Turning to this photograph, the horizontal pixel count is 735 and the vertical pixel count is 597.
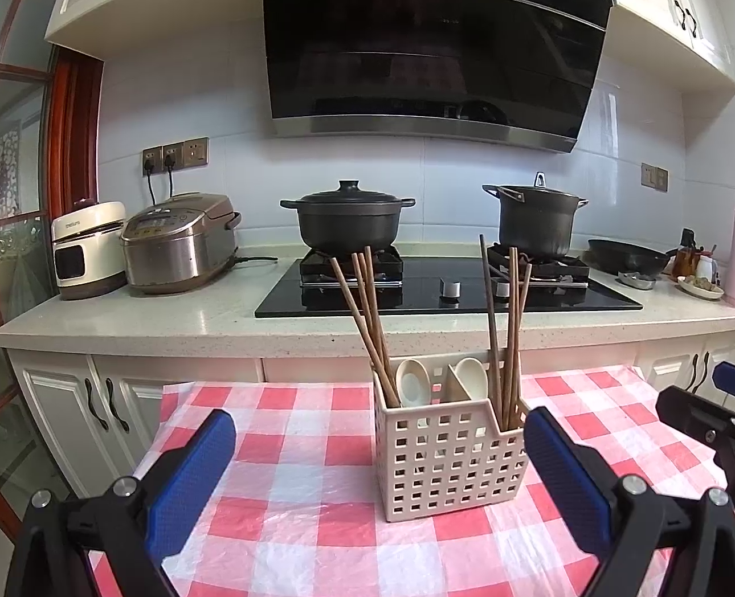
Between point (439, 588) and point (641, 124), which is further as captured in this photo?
point (641, 124)

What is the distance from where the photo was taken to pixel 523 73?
74.5 centimetres

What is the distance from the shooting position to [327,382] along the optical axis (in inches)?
21.96

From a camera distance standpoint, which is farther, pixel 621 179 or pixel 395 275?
pixel 621 179

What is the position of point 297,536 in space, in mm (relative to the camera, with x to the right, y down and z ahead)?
(-70, 227, 278)

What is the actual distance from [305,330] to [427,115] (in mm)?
693

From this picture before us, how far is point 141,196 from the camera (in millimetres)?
1000

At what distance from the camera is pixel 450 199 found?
3.453 feet

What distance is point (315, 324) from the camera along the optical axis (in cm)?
55.4

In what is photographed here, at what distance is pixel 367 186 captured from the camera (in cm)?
103.4

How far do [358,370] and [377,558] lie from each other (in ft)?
1.043

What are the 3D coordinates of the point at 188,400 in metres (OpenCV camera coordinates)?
(-0.291, 0.161, 0.500)

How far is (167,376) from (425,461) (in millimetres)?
499

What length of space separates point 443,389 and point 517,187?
583 mm

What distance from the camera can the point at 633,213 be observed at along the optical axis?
3.485ft

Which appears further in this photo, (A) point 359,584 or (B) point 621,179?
(B) point 621,179

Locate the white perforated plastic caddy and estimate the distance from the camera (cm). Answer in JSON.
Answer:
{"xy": [452, 459], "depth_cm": 27.3}

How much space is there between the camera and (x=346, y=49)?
0.719m
